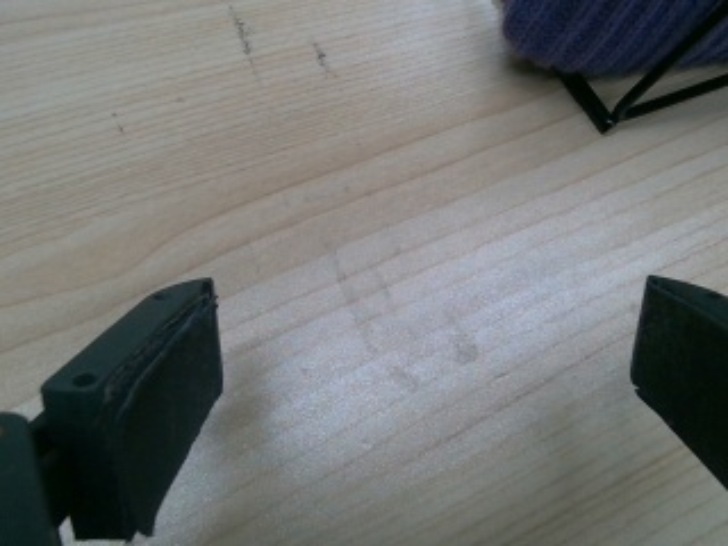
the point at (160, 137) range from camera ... 14 cm
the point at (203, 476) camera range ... 11 cm
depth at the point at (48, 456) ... 6 cm
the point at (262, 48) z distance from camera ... 16 cm
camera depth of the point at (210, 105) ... 15 cm
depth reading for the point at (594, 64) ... 14 cm
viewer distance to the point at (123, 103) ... 15 cm
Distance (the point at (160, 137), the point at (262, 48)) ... 4 cm
